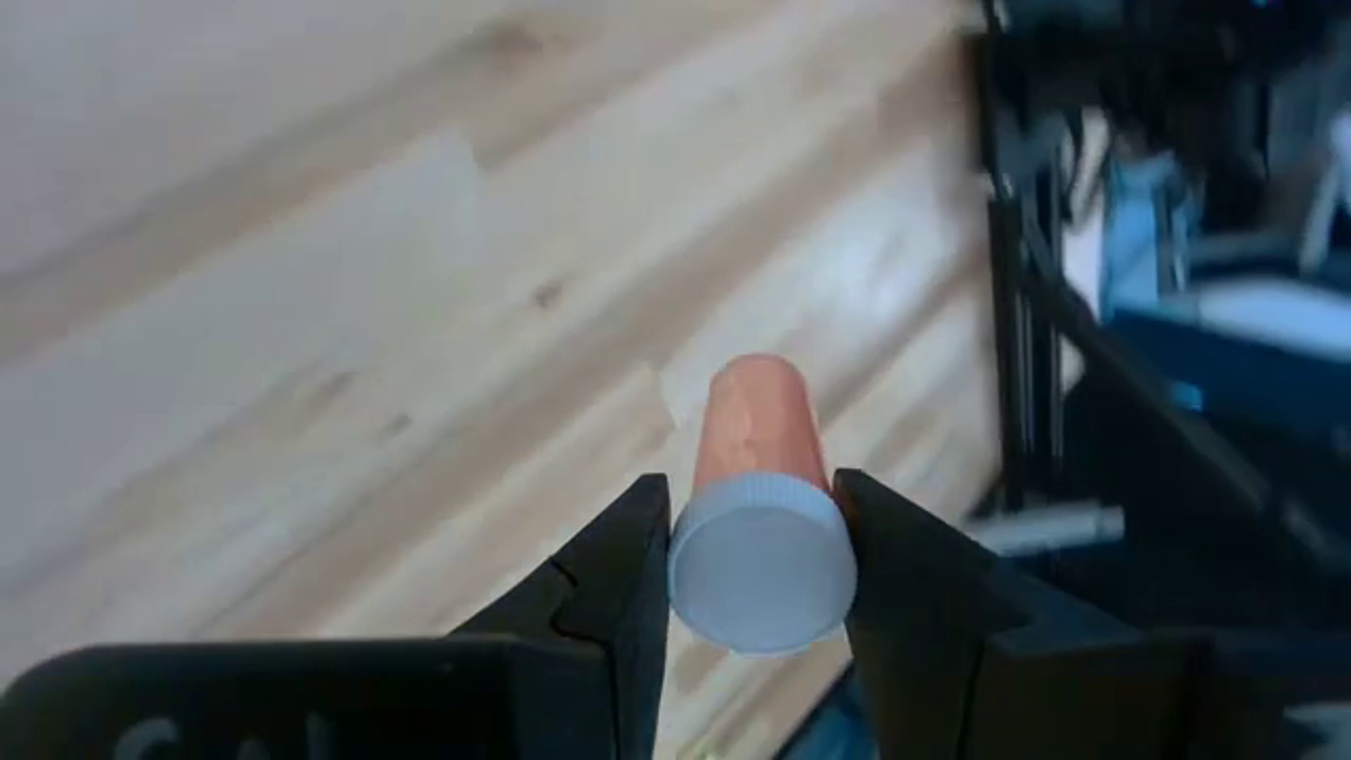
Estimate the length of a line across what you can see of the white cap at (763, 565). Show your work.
Real span ~ 2.6 cm
Endpoints: (763, 473), (763, 655)
Span in pixels = 655 - 473 = 182 px
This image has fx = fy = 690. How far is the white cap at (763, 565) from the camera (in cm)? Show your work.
Depth = focal length * real span / span in pixels = 690 * 2.6 / 182 = 9.9 cm
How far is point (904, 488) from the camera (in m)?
0.53
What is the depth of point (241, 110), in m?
0.16
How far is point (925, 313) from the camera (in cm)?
47.2
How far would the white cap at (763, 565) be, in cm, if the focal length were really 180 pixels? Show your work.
Depth = focal length * real span / span in pixels = 180 * 2.6 / 182 = 2.6 cm
